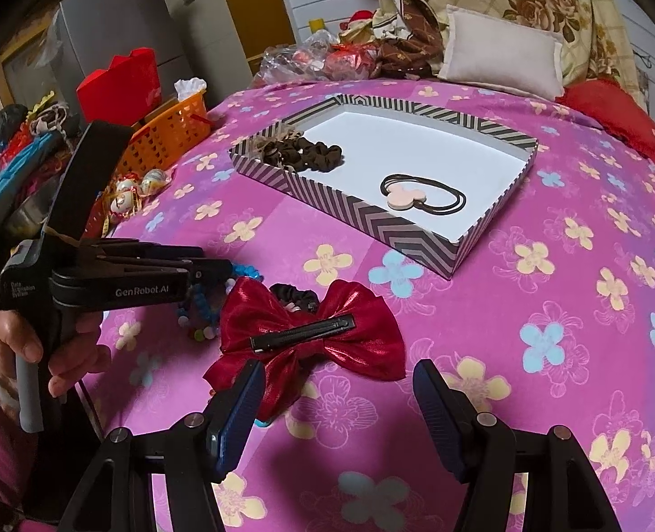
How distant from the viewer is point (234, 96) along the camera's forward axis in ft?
2.46

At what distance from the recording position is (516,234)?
0.638 ft

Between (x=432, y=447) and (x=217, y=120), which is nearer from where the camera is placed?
(x=432, y=447)

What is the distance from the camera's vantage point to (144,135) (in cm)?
42.9

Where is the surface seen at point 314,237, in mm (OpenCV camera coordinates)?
(-12, -25, 241)

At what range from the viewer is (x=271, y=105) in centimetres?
62.0

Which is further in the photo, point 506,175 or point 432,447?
point 506,175

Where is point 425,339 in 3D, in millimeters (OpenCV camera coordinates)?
(60, 44, 158)

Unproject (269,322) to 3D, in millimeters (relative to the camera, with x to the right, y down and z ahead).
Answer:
(-31, 30, 144)

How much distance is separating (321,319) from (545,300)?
0.16 m

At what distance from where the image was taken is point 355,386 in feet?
0.49

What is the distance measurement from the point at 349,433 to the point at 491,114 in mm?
500

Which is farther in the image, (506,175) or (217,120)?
(217,120)

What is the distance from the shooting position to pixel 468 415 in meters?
0.07

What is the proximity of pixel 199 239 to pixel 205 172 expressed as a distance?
191 millimetres

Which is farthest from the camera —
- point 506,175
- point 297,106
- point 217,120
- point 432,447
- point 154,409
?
point 217,120

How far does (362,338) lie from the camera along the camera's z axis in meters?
0.14

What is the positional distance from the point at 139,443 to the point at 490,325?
189 millimetres

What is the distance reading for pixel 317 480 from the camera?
116 mm

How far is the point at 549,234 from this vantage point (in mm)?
186

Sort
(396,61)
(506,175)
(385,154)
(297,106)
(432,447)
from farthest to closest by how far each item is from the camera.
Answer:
1. (396,61)
2. (297,106)
3. (385,154)
4. (506,175)
5. (432,447)

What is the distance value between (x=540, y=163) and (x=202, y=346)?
16.51 inches

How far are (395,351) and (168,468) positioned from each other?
123 mm
